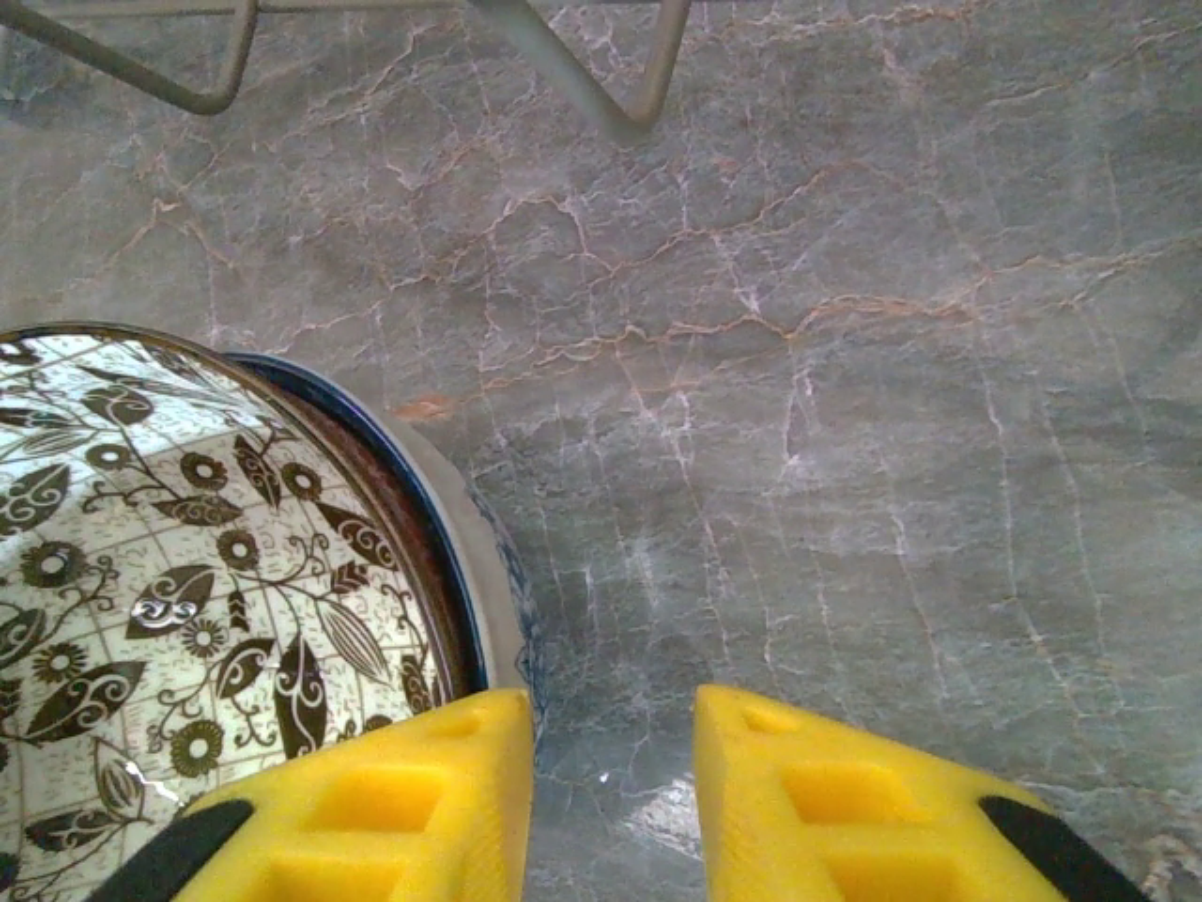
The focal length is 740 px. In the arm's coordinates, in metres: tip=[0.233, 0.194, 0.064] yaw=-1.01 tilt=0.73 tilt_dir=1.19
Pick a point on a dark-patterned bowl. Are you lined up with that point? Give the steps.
Dark-patterned bowl: pixel (228, 602)
Where the gripper would land, going straight down: (737, 659)
Gap right in the picture ≈ -0.097 m
Gap up in the picture ≈ 0.010 m
Picture right, in the arm's axes = (cos(yaw), sin(yaw)) = (cos(-1.01), sin(-1.01)) = (0.532, -0.847)
Picture up, in the arm's axes = (-sin(yaw), cos(yaw)) = (0.847, 0.532)
Move = gap right × picture right + gap up × picture up = -0.097 × (0.532, -0.847) + 0.010 × (0.847, 0.532) = (-0.043, 0.087) m
Target = tip + move = (0.233, 0.194) + (-0.043, 0.087) = (0.190, 0.281) m
Length of the move = √((-0.043)² + 0.087²) = 0.097 m
Lined up (within 0.02 m)? 0.097 ≥ 0.02, so no
